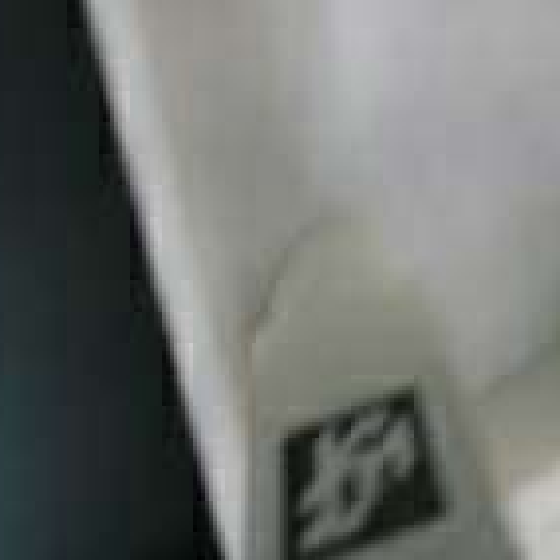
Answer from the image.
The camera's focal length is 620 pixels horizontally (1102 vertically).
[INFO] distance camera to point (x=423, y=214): 0.14 meters
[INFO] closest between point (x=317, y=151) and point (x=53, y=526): point (x=317, y=151)
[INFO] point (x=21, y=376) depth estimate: 0.15 meters
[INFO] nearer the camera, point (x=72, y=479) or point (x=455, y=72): point (x=455, y=72)
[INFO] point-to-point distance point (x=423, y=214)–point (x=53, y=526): 0.10 meters
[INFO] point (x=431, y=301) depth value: 0.14 meters
